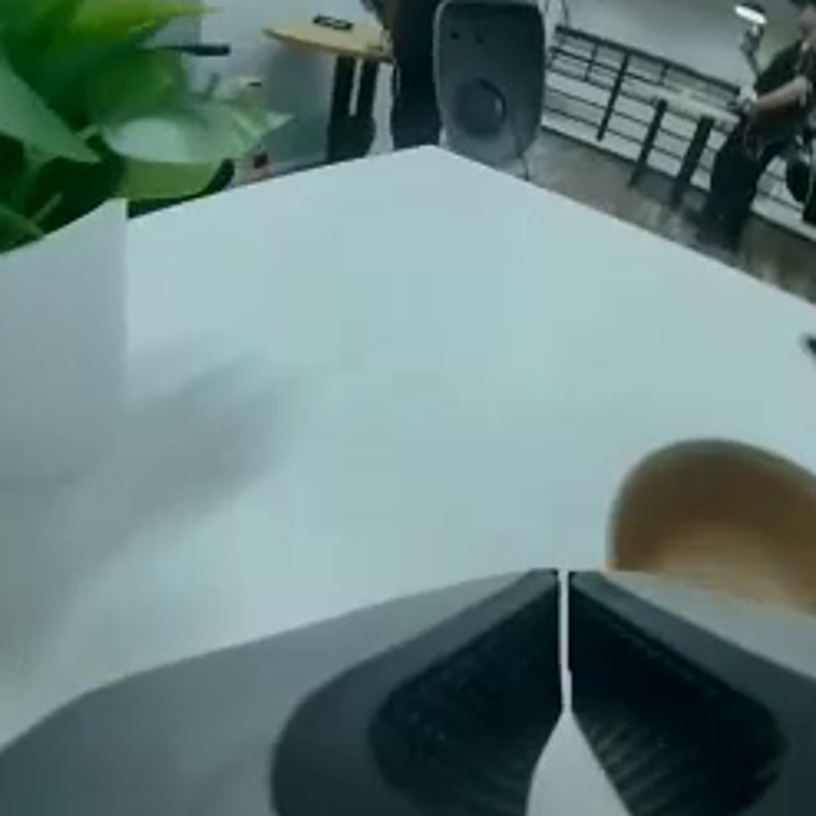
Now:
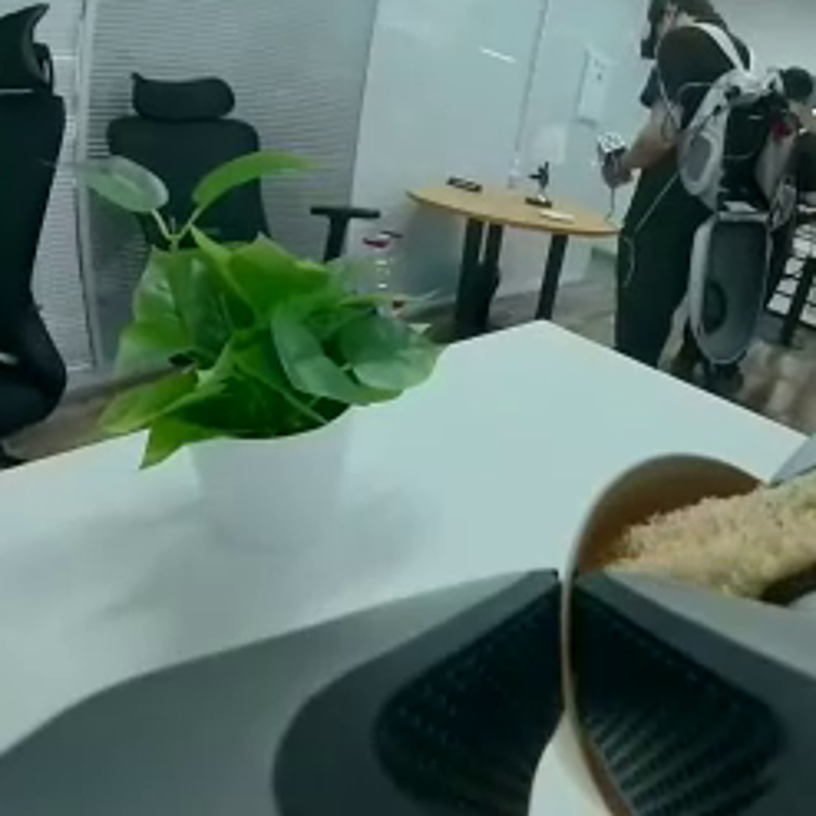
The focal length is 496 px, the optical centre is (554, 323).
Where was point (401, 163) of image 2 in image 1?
[259, 0]
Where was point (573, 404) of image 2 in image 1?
[482, 241]
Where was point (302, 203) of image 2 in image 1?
hidden
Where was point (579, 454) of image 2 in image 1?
[498, 300]
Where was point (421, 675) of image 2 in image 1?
on the gripper
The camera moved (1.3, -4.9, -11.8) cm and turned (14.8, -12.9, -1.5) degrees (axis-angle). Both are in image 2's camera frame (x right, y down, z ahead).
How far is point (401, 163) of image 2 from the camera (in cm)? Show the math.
Same point in image 1: (259, 0)
Lens distortion: too large to triangulate
Depth by eye ≈ 212.0 cm
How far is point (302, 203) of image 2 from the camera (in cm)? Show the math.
Same point in image 1: hidden, so can't triangulate
Depth by eye ≈ 182.0 cm
